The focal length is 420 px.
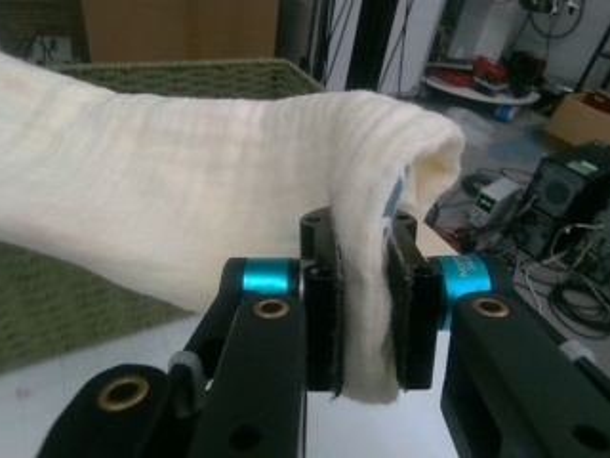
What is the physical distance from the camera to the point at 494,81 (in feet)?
8.647

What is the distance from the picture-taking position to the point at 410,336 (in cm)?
7.8

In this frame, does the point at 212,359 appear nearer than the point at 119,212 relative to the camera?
Yes

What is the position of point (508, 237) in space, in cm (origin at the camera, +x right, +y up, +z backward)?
(78.8, -3.3, -158.9)

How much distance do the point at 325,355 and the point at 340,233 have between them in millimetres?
27

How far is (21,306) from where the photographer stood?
26.9 centimetres

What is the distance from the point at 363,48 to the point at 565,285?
3.487 feet

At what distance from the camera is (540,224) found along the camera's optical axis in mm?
1476

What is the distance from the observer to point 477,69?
2.664 metres

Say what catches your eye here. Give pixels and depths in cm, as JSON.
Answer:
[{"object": "cloth", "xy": [195, 191], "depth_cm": 15.4}]

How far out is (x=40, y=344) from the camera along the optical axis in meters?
0.292

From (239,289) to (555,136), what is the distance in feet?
8.918

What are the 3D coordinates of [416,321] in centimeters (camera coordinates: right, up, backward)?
(2.1, -1.7, -7.7)

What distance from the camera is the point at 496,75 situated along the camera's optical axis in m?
2.636

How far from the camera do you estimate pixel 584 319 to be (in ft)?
4.317

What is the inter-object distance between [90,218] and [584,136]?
2596mm

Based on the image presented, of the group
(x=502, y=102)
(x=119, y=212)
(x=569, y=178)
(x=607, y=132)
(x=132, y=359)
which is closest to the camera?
(x=119, y=212)

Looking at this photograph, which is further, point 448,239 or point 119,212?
point 448,239
